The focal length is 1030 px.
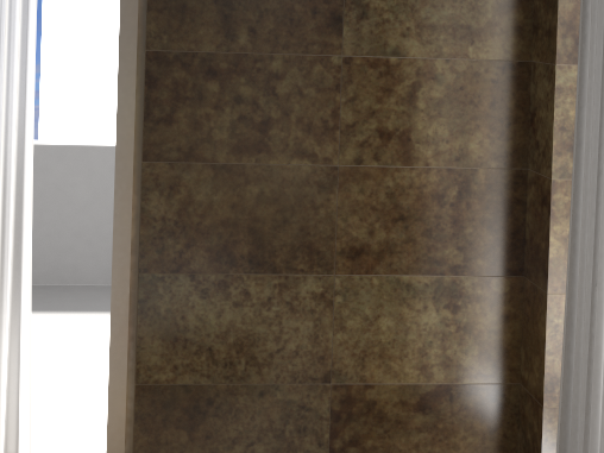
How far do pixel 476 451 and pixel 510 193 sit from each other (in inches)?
33.9

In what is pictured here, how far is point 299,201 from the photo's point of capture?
338 centimetres

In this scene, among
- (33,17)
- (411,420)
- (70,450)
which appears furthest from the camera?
(70,450)

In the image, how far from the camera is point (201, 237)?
11.0ft

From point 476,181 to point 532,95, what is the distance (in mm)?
336

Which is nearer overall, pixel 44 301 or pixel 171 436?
pixel 171 436

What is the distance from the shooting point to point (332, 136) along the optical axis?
335cm

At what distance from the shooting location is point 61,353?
4.83m

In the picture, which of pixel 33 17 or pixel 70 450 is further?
pixel 70 450

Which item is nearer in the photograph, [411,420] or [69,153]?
[411,420]

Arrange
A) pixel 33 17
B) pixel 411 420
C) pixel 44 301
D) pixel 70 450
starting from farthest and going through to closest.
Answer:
pixel 44 301 > pixel 70 450 > pixel 411 420 > pixel 33 17

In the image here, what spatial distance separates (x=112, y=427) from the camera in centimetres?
355

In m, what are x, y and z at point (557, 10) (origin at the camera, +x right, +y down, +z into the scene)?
(0.79, -0.67, 3.17)

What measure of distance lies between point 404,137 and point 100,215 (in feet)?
9.53

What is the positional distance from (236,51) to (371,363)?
111 cm

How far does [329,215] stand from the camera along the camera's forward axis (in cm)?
340

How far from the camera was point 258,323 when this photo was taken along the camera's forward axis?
11.3ft

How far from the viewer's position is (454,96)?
338 cm

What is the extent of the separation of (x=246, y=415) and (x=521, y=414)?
0.91 metres

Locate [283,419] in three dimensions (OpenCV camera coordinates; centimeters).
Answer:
(-6, 61, 352)

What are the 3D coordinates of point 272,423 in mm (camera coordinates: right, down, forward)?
(-99, 624, 3520)

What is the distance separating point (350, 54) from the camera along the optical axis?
3304mm

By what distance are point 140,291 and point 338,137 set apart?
2.64 ft
